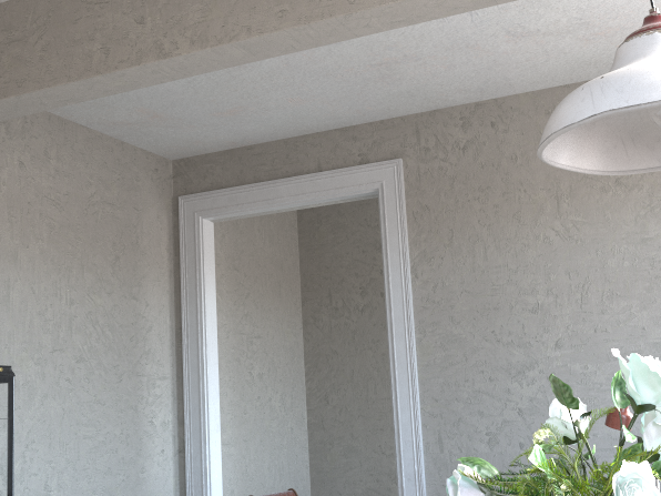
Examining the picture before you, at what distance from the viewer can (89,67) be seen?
15.5ft

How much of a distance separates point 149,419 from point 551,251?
322 centimetres

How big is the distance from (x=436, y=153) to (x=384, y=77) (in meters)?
0.92

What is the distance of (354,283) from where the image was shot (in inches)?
388

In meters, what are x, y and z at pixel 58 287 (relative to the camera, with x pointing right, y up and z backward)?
(-1.86, -0.27, -6.62)

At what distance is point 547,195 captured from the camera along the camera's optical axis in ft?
22.3

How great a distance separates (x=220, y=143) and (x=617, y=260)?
10.3 feet

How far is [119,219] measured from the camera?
7.36 m

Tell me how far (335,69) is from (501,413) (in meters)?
2.56

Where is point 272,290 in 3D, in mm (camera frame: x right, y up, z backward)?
(-568, -409, -9529)

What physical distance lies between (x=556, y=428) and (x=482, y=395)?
5.64 meters

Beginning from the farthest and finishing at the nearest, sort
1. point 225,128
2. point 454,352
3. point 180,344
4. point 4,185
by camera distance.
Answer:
point 180,344, point 225,128, point 454,352, point 4,185

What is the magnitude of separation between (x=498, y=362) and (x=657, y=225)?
4.51 feet

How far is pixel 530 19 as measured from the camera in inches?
224

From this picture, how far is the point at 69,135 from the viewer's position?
6932 mm

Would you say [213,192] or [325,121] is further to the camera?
[213,192]

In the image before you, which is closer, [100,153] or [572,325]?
[572,325]

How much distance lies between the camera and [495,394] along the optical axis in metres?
6.76

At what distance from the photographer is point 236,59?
4.59 m

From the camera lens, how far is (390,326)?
711 centimetres

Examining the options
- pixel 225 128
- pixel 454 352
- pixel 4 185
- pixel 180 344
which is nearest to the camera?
pixel 4 185

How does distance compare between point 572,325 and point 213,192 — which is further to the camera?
point 213,192

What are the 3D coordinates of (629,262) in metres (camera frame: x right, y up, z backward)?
(1.95, -0.09, -6.52)
